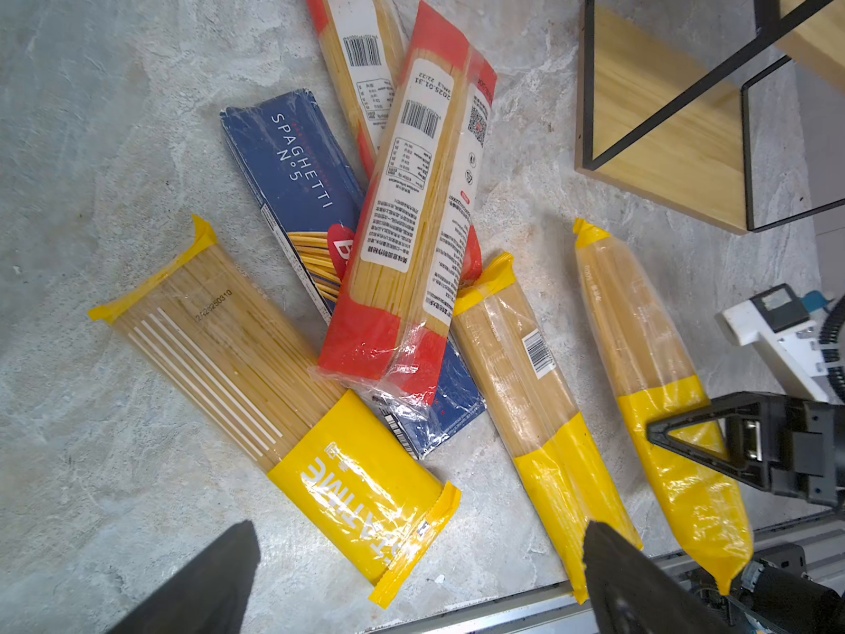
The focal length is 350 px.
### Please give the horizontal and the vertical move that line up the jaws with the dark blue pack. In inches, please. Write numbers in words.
Four inches left, three inches up

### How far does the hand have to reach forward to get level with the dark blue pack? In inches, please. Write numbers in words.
Eight inches

